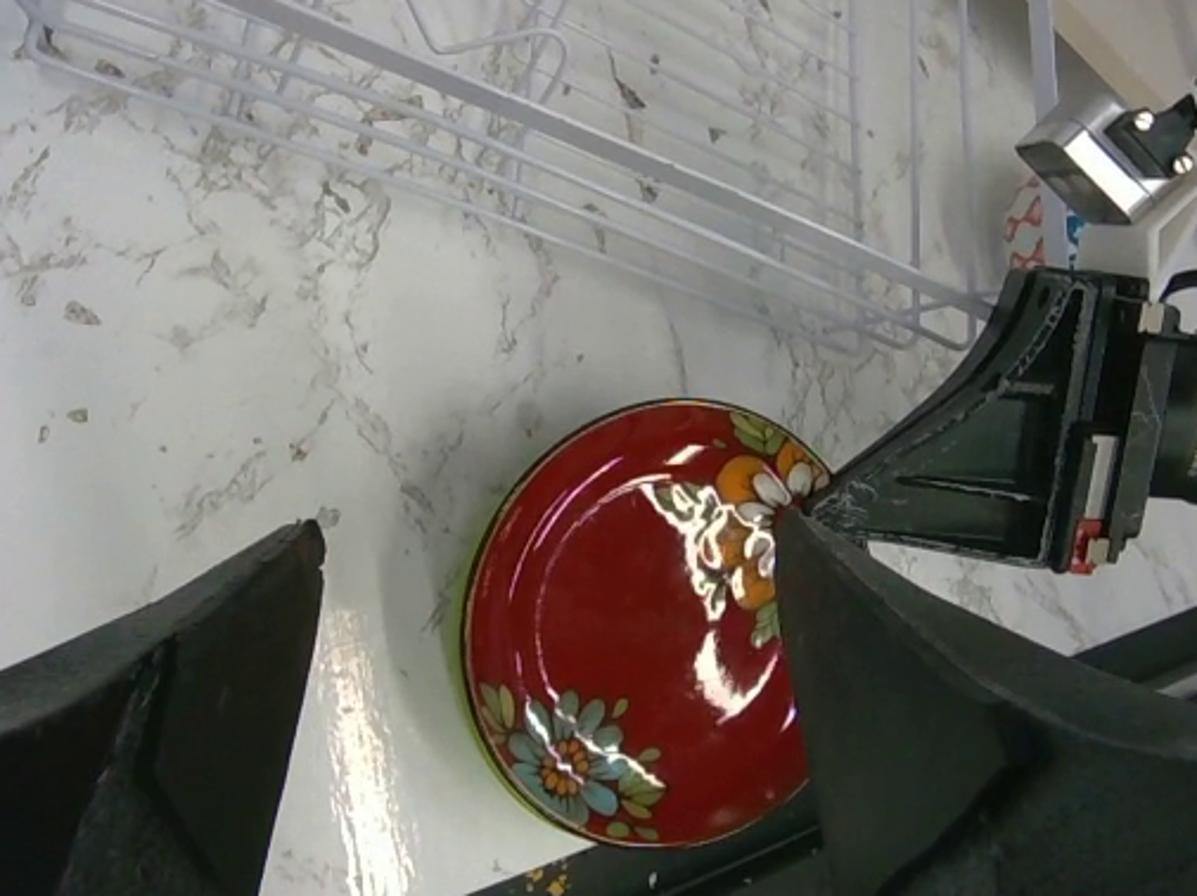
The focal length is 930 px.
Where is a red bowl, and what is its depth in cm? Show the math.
Location: (624, 660)
Edge pixels: (626, 842), (654, 404)
Size in pixels = sqrt((654 - 626)^2 + (842 - 404)^2) = 439 px
Real size: about 15.5 cm
Distance = focal length * real size / size in pixels = 930 * 15.5 / 439 = 32.8 cm
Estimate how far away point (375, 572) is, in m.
0.333
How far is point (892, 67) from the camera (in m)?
0.545
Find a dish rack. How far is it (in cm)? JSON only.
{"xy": [603, 55], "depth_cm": 43.5}
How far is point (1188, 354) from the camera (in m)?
0.301
